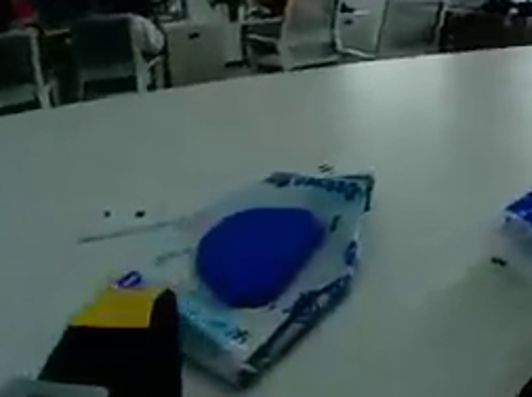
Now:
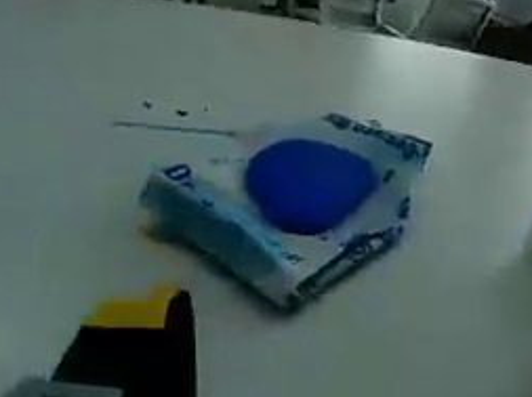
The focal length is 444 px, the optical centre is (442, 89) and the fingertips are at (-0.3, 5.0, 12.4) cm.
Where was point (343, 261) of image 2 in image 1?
[292, 325]
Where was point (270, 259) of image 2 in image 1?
[215, 343]
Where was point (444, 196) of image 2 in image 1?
[400, 224]
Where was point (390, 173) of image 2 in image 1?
[336, 219]
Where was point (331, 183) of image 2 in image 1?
[276, 247]
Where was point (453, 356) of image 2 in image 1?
[409, 392]
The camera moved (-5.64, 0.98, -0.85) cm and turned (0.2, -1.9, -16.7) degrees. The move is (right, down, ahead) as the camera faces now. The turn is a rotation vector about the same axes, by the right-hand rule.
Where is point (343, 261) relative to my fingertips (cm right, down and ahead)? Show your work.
Same point in image 1: (292, 325)
Lens distortion: too large to triangulate
Depth: about 22.0 cm
Right of the camera: about -5.2 cm
Down from the camera: about 9.2 cm
Offset = (right, down, depth) - fingertips = (-5.2, 9.2, 22.0) - (-0.3, 5.0, 12.4) = (-4.9, 4.2, 9.6) cm
Between the fingers? no
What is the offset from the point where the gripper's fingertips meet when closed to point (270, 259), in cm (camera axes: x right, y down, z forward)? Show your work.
Same point in image 1: (215, 343)
Lens distortion: too large to triangulate
Depth: about 18.9 cm
Right of the camera: about -8.1 cm
Down from the camera: about 8.1 cm
Offset = (right, down, depth) - fingertips = (-8.1, 8.1, 18.9) - (-0.3, 5.0, 12.4) = (-7.8, 3.1, 6.5) cm
Between the fingers? no
